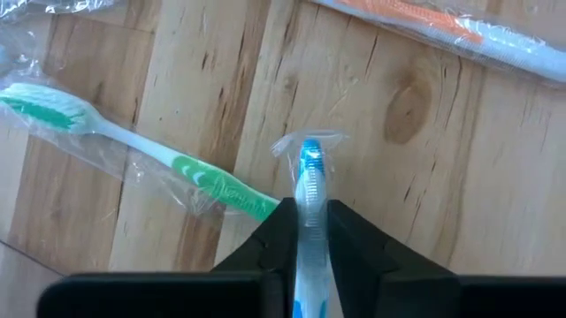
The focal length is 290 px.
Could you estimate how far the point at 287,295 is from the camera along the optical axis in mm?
61

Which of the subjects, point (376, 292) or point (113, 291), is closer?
point (113, 291)

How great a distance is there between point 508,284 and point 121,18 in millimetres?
139

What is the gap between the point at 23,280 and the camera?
0.12 meters

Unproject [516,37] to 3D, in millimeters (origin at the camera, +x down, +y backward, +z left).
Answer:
(-47, -108, -88)

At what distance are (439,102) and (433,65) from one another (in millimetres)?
15

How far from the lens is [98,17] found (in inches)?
4.36

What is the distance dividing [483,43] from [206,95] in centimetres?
10.9

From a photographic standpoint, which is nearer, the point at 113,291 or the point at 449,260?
the point at 113,291

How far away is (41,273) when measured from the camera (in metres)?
0.12

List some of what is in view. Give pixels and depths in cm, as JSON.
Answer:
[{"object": "blue brush", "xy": [310, 180], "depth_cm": 10.5}, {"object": "green brush", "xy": [133, 145], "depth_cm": 11.2}, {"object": "tabletop", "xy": [442, 177], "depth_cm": 11.9}]

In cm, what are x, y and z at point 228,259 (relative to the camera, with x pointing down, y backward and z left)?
(2.1, -6.1, 1.2)

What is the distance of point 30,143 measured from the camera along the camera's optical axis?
112mm

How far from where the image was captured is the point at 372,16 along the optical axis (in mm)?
112

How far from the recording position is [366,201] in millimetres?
118

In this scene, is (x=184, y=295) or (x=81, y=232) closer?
(x=184, y=295)

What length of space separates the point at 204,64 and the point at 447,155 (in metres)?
0.11

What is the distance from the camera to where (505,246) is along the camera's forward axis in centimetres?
12.1
